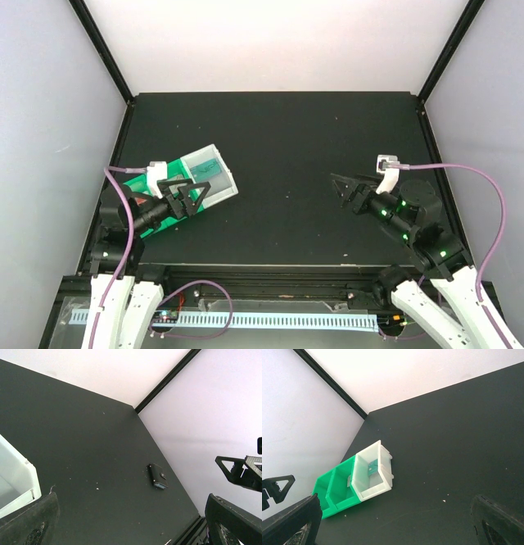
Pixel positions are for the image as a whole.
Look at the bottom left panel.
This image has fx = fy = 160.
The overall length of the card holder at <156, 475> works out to 11.3 centimeters.
